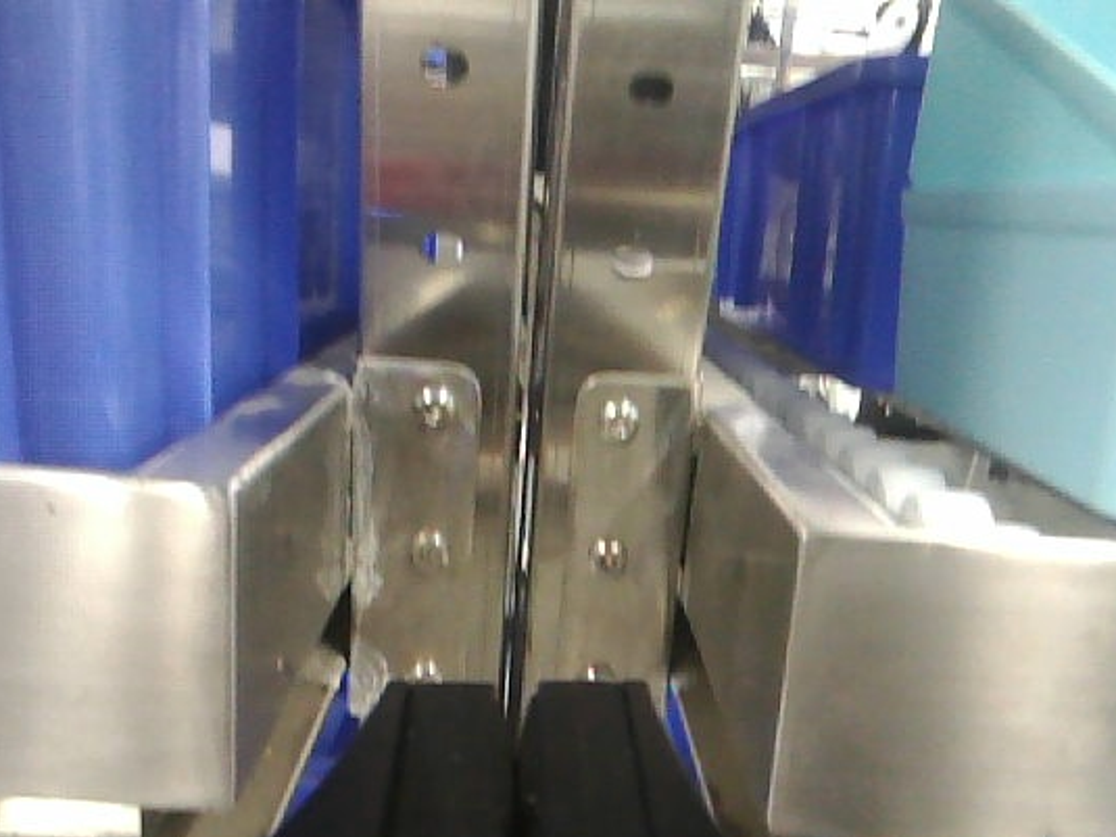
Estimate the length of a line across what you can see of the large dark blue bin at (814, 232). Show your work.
Physical span ~ 16.2 cm
Endpoints: (802, 355), (832, 71)
Span in the image = sqrt((832 - 802)**2 + (355 - 71)**2) = 286 px
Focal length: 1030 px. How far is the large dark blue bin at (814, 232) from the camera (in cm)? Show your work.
Distance = focal length * physical span / span in the image = 1030 * 16.2 / 286 = 58.3 cm
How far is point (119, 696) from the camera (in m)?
0.207
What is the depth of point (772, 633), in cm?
22.4
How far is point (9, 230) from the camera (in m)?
0.219
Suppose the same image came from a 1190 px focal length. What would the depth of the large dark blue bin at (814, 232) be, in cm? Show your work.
Distance = focal length * physical span / span in the image = 1190 * 16.2 / 286 = 67.4 cm
